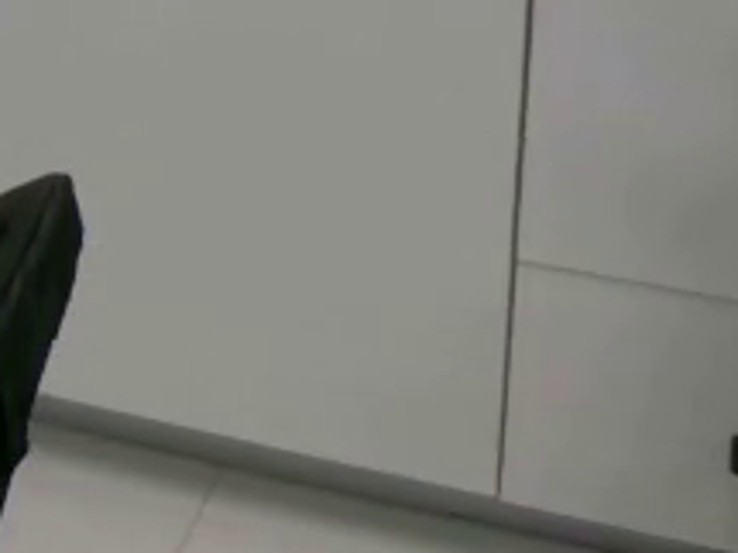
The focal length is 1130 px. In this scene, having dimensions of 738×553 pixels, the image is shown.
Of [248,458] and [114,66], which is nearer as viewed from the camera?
[114,66]

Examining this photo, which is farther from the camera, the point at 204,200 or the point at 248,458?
the point at 248,458

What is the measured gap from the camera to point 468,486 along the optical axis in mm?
701

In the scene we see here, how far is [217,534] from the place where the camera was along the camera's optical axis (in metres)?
0.794

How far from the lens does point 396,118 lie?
0.542m

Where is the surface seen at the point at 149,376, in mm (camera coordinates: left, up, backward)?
(142, -66, -743)

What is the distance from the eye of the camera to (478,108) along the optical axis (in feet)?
1.709

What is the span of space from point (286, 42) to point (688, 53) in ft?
0.612

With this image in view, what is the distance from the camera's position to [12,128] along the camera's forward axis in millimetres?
637

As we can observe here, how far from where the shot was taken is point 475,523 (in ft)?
2.576

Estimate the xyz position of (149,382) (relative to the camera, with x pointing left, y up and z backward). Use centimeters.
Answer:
(14.3, -7.1, -74.9)

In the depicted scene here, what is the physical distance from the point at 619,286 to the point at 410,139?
12.8 cm

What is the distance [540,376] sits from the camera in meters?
0.619

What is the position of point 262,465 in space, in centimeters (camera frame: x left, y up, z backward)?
(7.6, -13.8, -82.2)

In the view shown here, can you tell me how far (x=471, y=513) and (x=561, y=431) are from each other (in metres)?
0.165

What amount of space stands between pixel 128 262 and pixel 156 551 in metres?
0.229

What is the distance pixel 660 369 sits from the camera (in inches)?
23.10

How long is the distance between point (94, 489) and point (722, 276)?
1.625 feet

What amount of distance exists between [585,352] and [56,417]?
1.437 feet

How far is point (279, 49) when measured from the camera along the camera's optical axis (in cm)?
53.9
